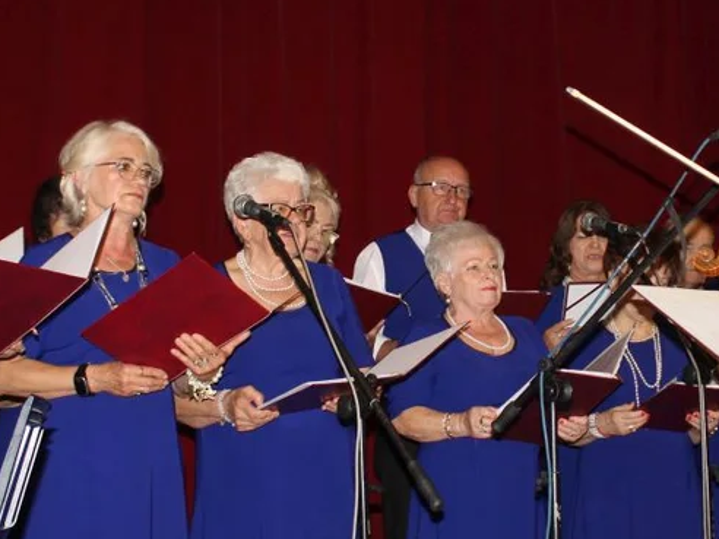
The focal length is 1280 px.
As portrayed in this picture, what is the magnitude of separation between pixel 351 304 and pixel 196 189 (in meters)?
1.68

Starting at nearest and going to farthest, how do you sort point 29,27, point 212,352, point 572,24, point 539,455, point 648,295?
point 648,295, point 212,352, point 539,455, point 29,27, point 572,24

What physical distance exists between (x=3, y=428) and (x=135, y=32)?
2085mm

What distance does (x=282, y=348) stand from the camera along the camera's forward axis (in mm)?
3546

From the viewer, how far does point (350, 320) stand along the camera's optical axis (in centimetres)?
364

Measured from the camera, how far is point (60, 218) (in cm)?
409

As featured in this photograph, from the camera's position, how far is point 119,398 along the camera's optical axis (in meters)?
3.29

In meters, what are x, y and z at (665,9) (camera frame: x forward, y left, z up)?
(6.51, -1.58, 1.34)

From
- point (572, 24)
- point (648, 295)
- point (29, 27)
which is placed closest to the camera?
point (648, 295)

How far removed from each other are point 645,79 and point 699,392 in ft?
11.7

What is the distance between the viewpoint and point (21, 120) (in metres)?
4.84

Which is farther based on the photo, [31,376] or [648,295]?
[31,376]

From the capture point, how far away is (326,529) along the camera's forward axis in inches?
137

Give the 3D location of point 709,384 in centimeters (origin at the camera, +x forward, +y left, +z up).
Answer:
(337, -93, -31)

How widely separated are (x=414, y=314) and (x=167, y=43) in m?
1.51

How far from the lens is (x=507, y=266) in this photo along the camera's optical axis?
595 cm

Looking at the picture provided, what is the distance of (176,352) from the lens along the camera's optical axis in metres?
3.01

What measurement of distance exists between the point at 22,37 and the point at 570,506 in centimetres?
263

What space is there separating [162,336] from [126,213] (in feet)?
1.96

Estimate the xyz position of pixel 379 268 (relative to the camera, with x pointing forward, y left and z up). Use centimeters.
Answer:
(508, -8, 1)

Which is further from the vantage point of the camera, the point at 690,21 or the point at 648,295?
the point at 690,21

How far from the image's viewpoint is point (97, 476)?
324 centimetres

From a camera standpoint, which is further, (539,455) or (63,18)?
(63,18)
